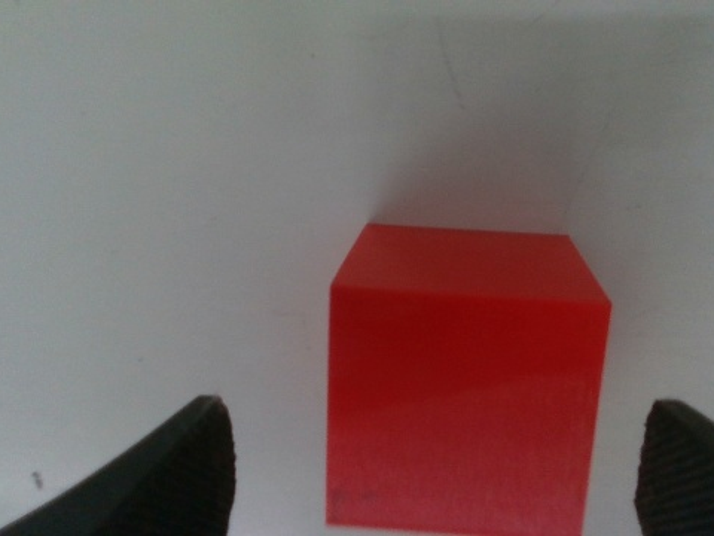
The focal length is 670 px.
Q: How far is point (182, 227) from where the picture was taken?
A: 17.2 cm.
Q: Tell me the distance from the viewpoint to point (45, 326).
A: 18.6 cm.
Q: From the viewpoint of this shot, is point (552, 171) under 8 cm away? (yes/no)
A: No.
